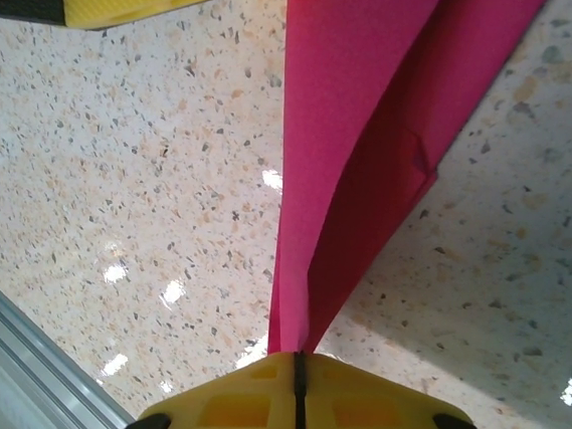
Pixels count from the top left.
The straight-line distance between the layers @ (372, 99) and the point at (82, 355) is 20.8 cm.
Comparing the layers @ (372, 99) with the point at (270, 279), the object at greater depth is the point at (270, 279).
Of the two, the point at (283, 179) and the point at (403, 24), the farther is the point at (283, 179).
